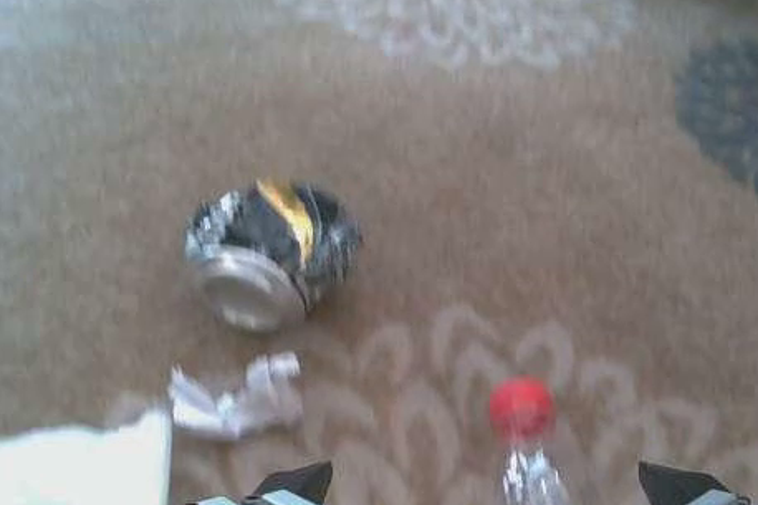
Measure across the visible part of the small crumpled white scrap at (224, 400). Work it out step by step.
Physical size ≈ 6.2 cm
Edges: (172, 408), (297, 391)
Size in pixels = √((297 - 172)² + (408 - 391)²) = 126 px
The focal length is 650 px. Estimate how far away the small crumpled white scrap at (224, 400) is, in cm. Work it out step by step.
Depth = focal length × physical size / size in pixels = 650 × 6.2 / 126 = 32.0 cm
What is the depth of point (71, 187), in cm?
43.5
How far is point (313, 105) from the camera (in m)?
0.537
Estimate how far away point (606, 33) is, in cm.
68.9
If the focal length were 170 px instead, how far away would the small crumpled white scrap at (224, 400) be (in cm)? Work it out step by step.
Depth = focal length × physical size / size in pixels = 170 × 6.2 / 126 = 8.4 cm
